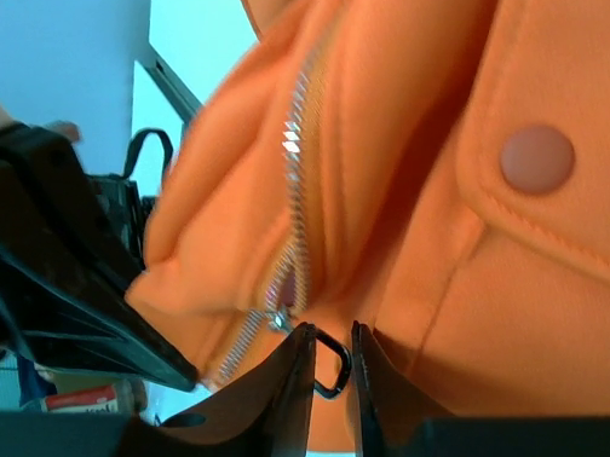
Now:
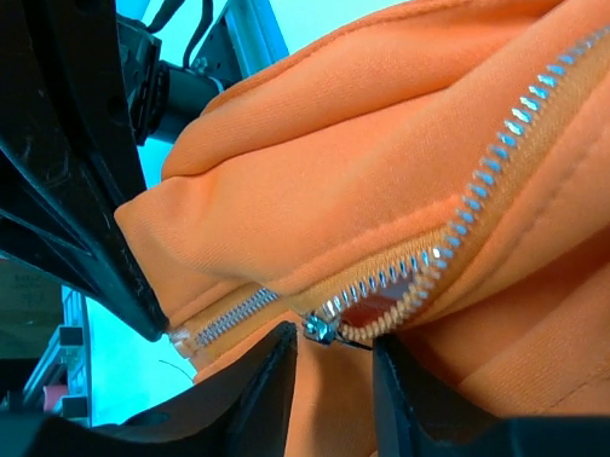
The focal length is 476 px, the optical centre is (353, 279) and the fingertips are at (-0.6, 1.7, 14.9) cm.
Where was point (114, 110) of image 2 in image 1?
[101, 227]
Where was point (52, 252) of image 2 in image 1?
[95, 355]
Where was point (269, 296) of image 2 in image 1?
[256, 316]
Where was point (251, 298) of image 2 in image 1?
[244, 323]
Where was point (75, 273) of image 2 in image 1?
[116, 364]
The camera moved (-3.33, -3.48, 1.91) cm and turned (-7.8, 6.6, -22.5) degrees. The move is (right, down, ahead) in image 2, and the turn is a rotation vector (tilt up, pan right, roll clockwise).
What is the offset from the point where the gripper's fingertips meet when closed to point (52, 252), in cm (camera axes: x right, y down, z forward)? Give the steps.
In image 1: (95, 355)
Lens distortion: small
Corrected for the turn = (95, 355) rotated by (7.8, -6.6, 22.5) degrees = (22, 171)
Parallax in y = 171 − 252 = -81 px
Pixels from centre = 171 − 279 = -108 px
Depth = (focal length × move down − pixels from centre × move ahead) / parallax = (476 × (-3.48) − (-108) × 1.91) / (-81) = (-1656.48 − (-206.28)) / (-81) = -1450.2 / (-81) = 17.9 cm
Right of the camera ≈ -11.5 cm
Down from the camera ≈ -1.0 cm
Offset = (right, down, depth) − fingertips = (-11.5, -1.0, 17.9) − (-0.6, 1.7, 14.9) = (-10.9, -2.7, 3.0) cm
Would the fingertips close on that exact spot? no
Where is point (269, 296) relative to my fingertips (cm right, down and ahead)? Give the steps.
In image 1: (256, 316)
Lens distortion: small
Corrected for the turn = (256, 316) rotated by (7.8, -6.6, 22.5) degrees = (204, 201)
Parallax in y = 201 − 296 = -95 px
Pixels from centre = 201 − 279 = -78 px
Depth = (focal length × move down − pixels from centre × move ahead) / parallax = (476 × (-3.48) − (-78) × 1.91) / (-95) = (-1656.48 − (-148.98)) / (-95) = -1507.5 / (-95) = 15.9 cm
Right of the camera = (x − centre x) × depth / focal length = (269 − 353) × 15.9 / 476 = -2.8 cm
Down from the camera = (y − centre y) × depth / focal length = (296 − 279) × 15.9 / 476 = 0.6 cm
Offset = (right, down, depth) − fingertips = (-2.8, 0.6, 15.9) − (-0.6, 1.7, 14.9) = (-2.2, -1.1, 1.0) cm
Would the fingertips close on that exact spot? maybe
